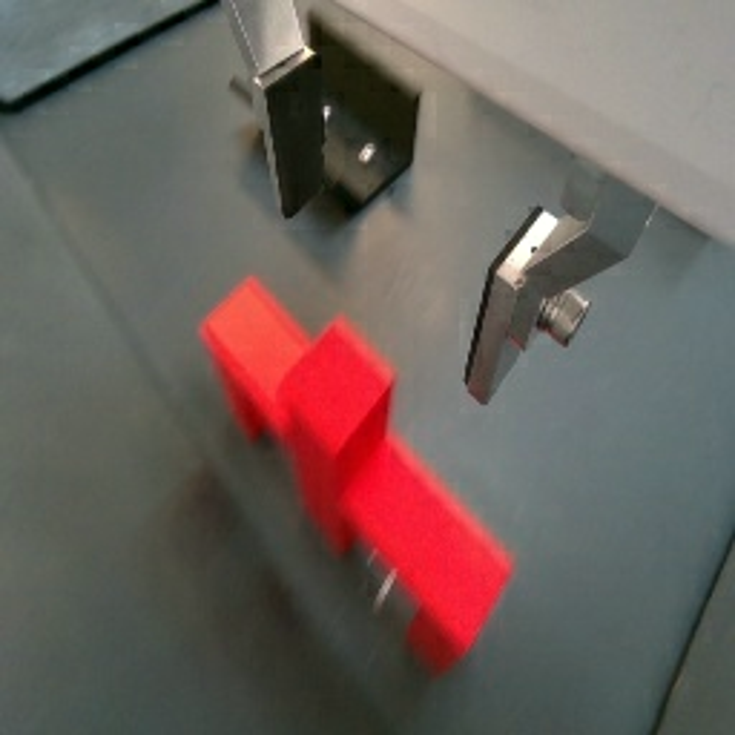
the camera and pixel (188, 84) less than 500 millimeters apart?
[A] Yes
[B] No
[A] Yes
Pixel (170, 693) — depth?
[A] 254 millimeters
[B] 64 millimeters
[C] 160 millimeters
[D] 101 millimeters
[C] 160 millimeters
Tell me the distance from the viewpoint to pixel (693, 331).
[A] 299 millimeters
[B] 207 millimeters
[A] 299 millimeters
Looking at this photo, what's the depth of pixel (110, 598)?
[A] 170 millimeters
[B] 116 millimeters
[A] 170 millimeters
